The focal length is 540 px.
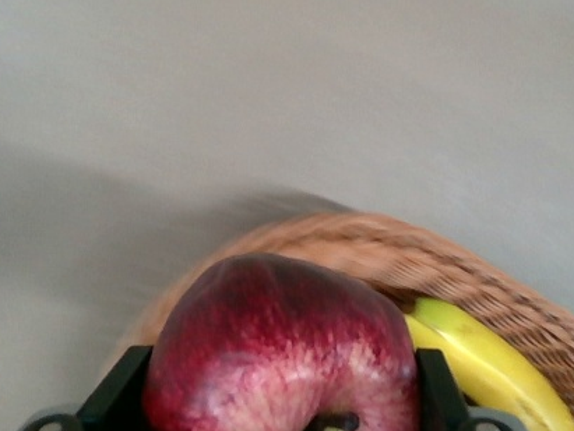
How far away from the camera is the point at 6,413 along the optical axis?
320 mm

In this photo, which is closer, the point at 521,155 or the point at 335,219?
the point at 335,219

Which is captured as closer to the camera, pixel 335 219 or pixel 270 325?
pixel 270 325

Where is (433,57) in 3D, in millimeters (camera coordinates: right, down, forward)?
(93, -100, 333)

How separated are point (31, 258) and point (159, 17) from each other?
0.15 metres

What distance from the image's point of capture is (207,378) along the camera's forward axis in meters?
0.12

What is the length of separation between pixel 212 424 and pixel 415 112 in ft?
0.86

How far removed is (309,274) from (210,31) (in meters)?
0.21

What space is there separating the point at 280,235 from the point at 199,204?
3.15 inches

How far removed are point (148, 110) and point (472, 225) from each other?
21.5 cm

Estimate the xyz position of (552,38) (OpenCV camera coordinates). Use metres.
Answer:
(0.178, -0.119, 0.345)

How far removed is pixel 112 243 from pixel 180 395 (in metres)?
0.21

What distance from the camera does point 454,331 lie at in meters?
0.30

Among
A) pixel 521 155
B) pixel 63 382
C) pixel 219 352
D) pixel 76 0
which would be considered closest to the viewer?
pixel 219 352

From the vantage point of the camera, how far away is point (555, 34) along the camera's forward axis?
0.34 metres

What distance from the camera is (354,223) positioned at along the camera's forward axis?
267 millimetres

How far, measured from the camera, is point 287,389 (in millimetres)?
119

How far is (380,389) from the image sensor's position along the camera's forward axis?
128 mm

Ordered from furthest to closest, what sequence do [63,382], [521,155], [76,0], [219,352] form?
[521,155] → [63,382] → [76,0] → [219,352]

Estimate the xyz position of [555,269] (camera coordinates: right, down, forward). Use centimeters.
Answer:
(18.5, 3.8, 36.5)

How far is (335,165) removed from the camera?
0.33 metres

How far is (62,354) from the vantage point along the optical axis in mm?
320
